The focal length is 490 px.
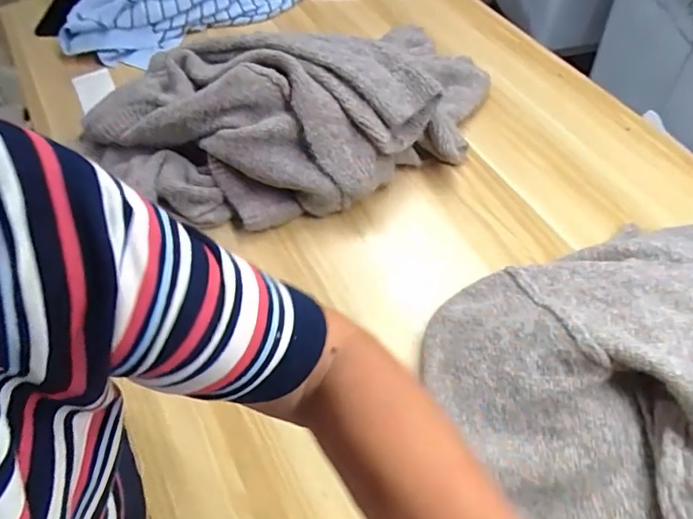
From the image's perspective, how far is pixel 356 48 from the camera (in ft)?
2.646

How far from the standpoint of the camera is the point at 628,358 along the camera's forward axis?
1.559 ft

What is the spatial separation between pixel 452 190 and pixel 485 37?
46.3 centimetres

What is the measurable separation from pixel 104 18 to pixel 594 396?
3.707 ft

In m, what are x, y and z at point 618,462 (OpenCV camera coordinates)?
(0.272, 0.204, 0.490)

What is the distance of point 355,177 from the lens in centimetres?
74.7

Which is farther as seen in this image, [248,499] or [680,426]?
[248,499]

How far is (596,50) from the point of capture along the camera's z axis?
1.756 meters

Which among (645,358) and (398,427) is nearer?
(398,427)

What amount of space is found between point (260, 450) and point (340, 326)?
1.203 ft

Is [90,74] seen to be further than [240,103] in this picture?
Yes

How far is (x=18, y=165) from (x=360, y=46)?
690 millimetres

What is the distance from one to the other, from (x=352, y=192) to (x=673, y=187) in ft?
1.882

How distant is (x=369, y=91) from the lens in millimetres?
752

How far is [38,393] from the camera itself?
24.7cm

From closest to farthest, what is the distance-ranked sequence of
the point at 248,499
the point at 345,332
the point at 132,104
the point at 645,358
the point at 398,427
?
the point at 398,427 < the point at 345,332 < the point at 645,358 < the point at 248,499 < the point at 132,104

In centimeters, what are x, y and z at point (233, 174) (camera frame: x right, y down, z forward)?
(-17.7, -13.2, 76.3)

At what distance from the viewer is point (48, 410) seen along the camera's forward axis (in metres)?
0.264

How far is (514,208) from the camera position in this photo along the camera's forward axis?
812mm

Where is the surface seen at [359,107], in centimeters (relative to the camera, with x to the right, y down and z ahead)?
(2.0, -23.5, 75.3)

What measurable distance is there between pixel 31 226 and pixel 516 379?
1.603 feet

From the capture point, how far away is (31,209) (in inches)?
8.15

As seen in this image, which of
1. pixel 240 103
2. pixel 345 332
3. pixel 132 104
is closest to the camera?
pixel 345 332
